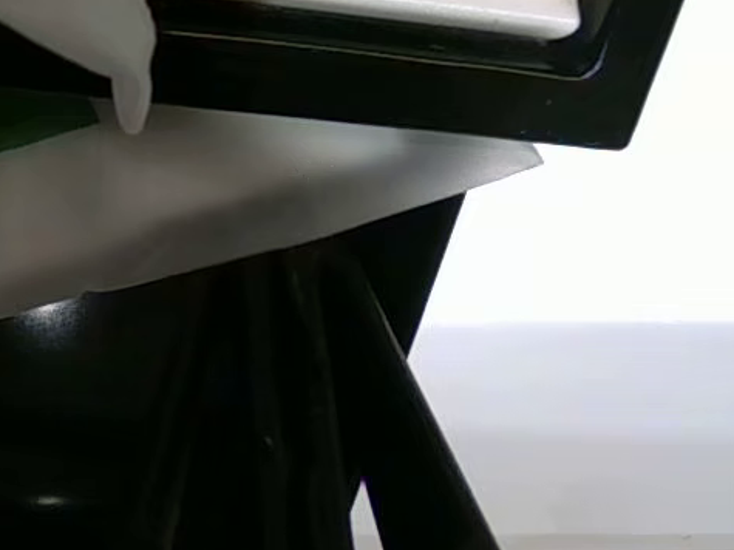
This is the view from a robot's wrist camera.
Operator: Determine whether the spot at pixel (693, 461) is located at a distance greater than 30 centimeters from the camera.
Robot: yes
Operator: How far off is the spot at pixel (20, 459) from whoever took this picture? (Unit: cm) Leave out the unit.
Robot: 18.2
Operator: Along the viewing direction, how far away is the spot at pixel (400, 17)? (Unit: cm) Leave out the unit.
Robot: 9.8
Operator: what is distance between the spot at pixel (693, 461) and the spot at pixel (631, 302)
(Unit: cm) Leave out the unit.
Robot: 6.6
